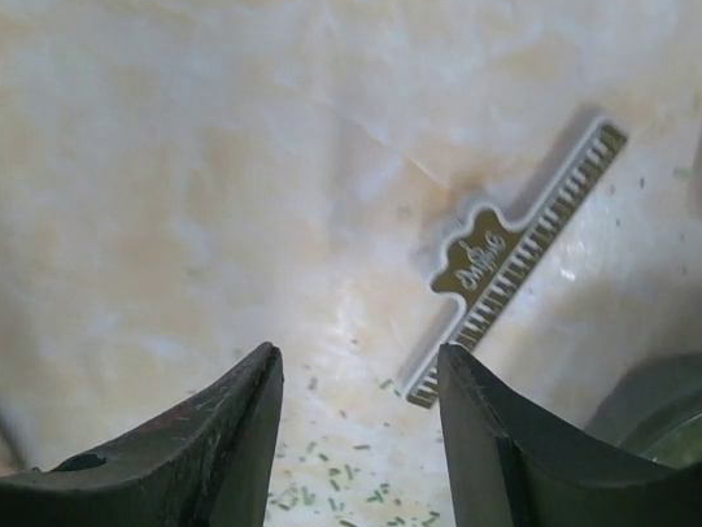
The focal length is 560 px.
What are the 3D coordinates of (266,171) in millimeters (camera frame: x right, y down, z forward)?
(-36, -39, 245)

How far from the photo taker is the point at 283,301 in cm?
25.9

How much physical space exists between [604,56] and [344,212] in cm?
12.2

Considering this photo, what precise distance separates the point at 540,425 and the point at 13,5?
10.32 inches

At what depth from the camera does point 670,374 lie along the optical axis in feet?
0.809

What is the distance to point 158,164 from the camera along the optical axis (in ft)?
0.817

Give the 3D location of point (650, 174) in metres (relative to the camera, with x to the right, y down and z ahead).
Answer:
(0.125, -0.037, 0.228)

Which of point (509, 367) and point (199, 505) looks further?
point (509, 367)

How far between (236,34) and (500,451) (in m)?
0.206

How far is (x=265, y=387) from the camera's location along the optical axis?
0.121 meters

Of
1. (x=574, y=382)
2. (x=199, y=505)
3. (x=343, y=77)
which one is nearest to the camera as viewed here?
(x=199, y=505)

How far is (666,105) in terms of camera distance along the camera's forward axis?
0.221 m

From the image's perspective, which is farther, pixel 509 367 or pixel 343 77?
pixel 509 367

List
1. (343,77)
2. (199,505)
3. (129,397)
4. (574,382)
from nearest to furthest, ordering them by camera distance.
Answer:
(199,505) → (343,77) → (574,382) → (129,397)

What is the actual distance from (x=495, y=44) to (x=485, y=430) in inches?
7.10

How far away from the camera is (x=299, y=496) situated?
0.934 ft

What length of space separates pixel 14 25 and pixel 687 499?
0.285m

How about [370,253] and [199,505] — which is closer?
[199,505]

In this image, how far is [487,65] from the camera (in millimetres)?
225

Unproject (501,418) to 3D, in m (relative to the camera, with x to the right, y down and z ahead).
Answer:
(0.025, 0.026, 0.091)

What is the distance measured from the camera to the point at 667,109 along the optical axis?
22.1 cm

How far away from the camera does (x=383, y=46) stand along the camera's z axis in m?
0.227

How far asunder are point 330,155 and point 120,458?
18.1 centimetres
